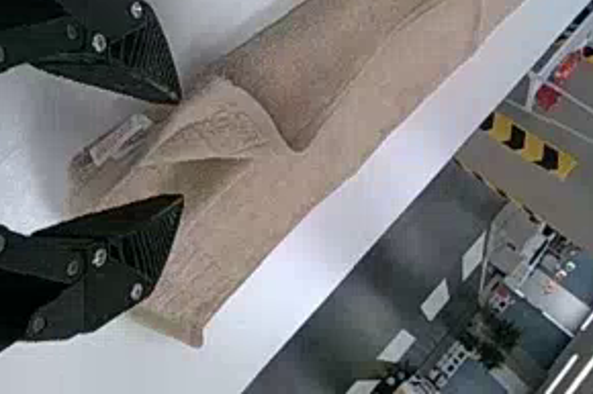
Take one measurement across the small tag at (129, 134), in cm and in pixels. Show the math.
Real size ≈ 4.2 cm
Edge pixels: (94, 160), (150, 119)
Apparent size = √((150 − 94)² + (160 − 119)²) = 69 px
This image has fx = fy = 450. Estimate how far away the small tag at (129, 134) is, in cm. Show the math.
Depth = focal length × real size ÷ apparent size = 450 × 4.2 ÷ 69 = 27.4 cm
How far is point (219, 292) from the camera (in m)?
0.399
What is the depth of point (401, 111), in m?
0.451
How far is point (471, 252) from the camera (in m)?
6.755
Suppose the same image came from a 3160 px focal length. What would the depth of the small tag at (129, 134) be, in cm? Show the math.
Depth = focal length × real size ÷ apparent size = 3160 × 4.2 ÷ 69 = 192.3 cm
